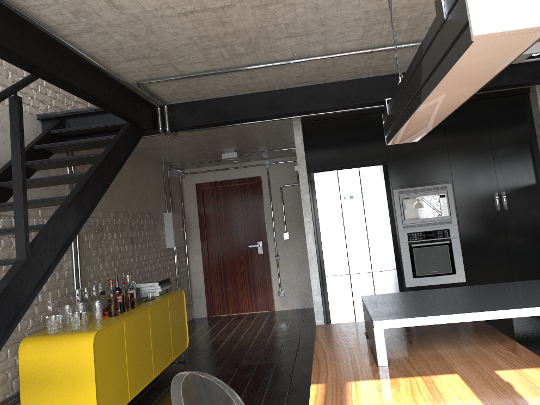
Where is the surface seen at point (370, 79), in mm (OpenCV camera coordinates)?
(812, -997, 3837)

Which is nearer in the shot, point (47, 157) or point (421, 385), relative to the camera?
point (421, 385)

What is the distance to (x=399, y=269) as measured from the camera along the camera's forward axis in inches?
199

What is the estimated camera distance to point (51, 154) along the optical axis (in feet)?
12.7

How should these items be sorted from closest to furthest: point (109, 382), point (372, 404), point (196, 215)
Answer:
1. point (372, 404)
2. point (109, 382)
3. point (196, 215)

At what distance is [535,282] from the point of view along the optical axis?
2590mm

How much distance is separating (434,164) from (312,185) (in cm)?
135

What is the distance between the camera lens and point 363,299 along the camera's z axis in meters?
2.63

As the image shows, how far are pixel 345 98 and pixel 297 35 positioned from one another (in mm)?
1144

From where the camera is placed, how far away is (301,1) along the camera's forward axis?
238cm

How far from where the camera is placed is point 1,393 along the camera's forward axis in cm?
340

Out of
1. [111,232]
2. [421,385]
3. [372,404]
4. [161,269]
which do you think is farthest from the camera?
[161,269]

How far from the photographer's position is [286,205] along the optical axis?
800 centimetres

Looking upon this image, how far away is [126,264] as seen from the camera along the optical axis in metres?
5.63

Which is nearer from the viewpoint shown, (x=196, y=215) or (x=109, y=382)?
(x=109, y=382)

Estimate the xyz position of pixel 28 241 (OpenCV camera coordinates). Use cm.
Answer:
(-115, 19, 230)

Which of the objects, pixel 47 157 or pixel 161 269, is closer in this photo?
pixel 47 157

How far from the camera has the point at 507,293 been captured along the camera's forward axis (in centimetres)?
237

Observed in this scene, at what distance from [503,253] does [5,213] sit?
444 centimetres

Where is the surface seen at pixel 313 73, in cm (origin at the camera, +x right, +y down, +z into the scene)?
(33, -98, 358)

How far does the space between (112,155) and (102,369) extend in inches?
59.7

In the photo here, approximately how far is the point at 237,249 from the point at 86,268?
11.8ft

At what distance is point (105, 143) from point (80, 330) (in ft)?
4.55
